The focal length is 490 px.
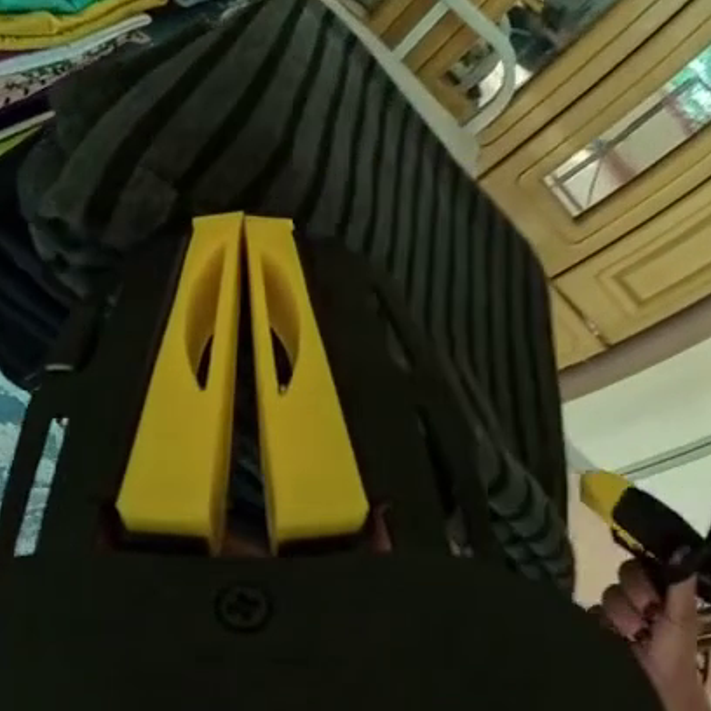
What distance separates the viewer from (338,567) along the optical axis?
6.0cm

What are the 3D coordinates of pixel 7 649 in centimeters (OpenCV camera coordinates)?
(-3.7, 3.8, 4.4)

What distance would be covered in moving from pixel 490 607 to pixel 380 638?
14 millimetres

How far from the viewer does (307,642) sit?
0.05 m

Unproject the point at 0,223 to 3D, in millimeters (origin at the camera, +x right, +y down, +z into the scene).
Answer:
(-258, -87, 287)

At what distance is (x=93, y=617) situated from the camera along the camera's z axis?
4.9cm

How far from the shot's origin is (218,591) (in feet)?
0.18

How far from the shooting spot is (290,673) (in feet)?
0.17

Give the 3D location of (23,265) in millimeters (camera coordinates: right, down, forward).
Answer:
(-234, -56, 291)

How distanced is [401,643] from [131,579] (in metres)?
0.03

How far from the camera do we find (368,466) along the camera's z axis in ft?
0.25

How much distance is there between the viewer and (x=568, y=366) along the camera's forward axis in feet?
6.79

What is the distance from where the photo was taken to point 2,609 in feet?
0.15

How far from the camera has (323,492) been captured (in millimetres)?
73
